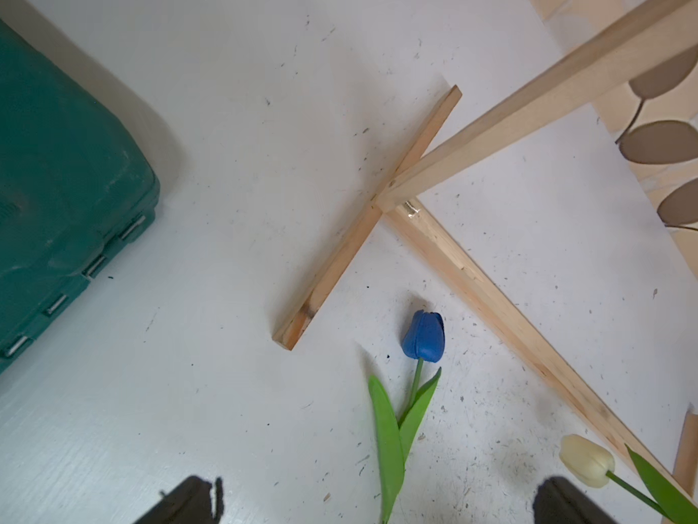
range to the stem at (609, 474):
14 inches.
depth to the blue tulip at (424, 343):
11 inches.
